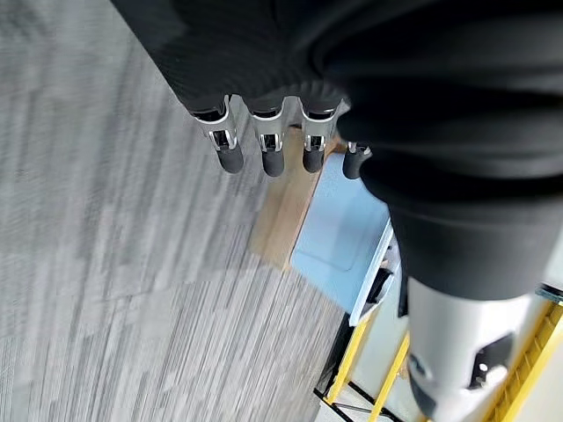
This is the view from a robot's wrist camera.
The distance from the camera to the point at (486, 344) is six centimetres.
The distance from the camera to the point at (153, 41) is eight centimetres.
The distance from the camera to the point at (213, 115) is twelve centimetres.
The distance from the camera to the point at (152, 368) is seventy-seven centimetres.
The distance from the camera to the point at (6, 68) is thirty-six centimetres.
